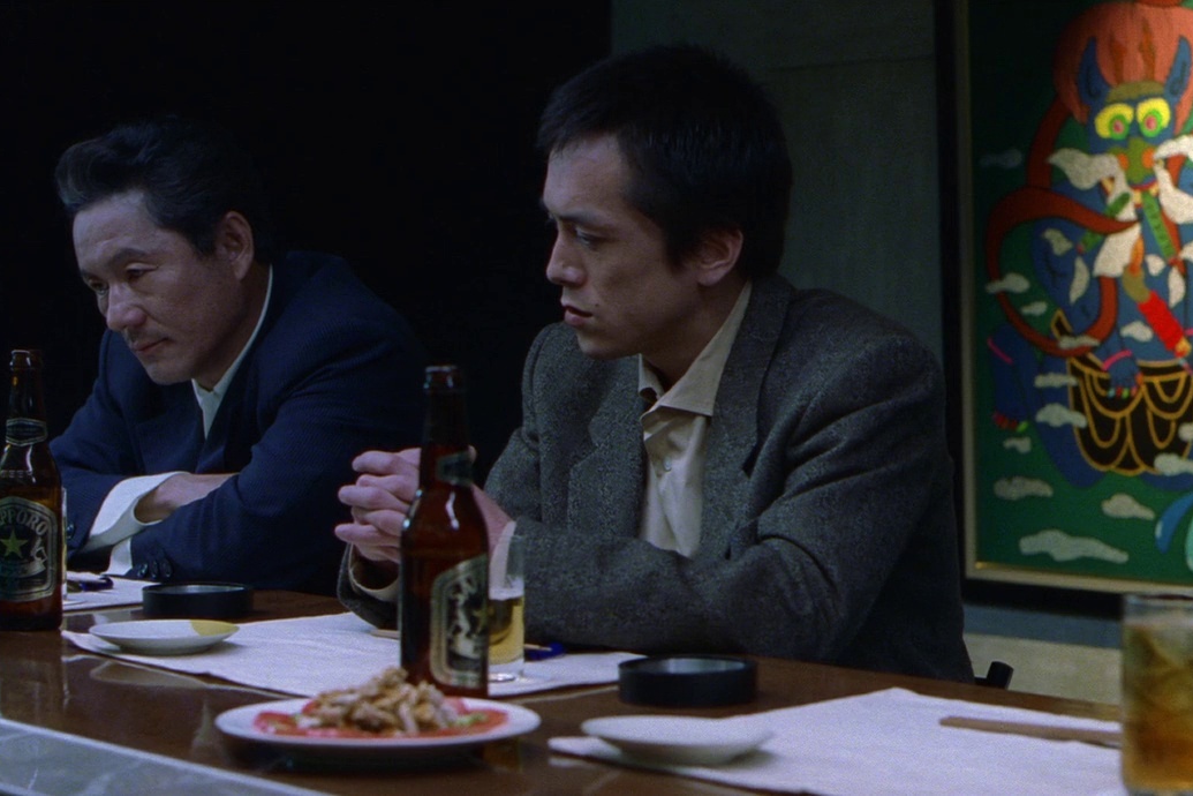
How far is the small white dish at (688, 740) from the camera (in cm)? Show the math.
Edge pixels: (581, 729), (772, 737)
True size ~ 11.7 cm
Size in the image = sqrt((772 - 581)**2 + (737 - 729)**2) = 191 px
Focal length ~ 3430 px
Depth = focal length * true size / size in the image = 3430 * 11.7 / 191 = 210.1 cm
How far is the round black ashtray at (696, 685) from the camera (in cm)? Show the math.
Edge pixels: (617, 682), (757, 682)
True size ~ 9.5 cm
Size in the image = 757 - 617 = 140 px
Depth = focal length * true size / size in the image = 3430 * 9.5 / 140 = 232.8 cm
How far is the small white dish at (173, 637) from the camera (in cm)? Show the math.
Edge pixels: (89, 631), (237, 631)
True size ~ 10.9 cm
Size in the image = 237 - 89 = 148 px
Depth = focal length * true size / size in the image = 3430 * 10.9 / 148 = 252.6 cm
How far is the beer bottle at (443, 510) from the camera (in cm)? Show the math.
Edge pixels: (450, 366), (443, 694)
True size ~ 21.8 cm
Size in the image = sqrt((450 - 443)**2 + (694 - 366)**2) = 328 px
Depth = focal length * true size / size in the image = 3430 * 21.8 / 328 = 228.0 cm
